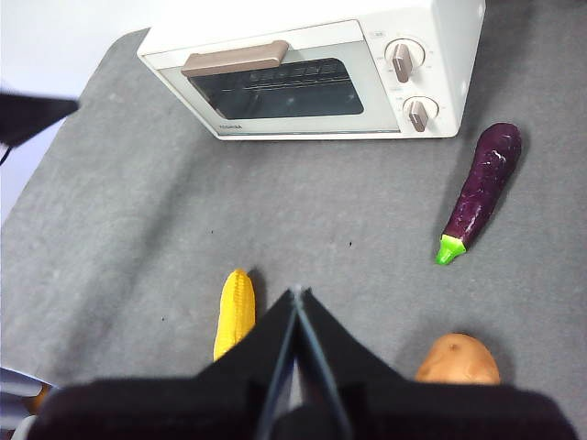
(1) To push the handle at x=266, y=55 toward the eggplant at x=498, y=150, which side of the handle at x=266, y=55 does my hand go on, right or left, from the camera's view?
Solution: left
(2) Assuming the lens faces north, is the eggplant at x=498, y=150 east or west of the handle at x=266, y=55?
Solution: east
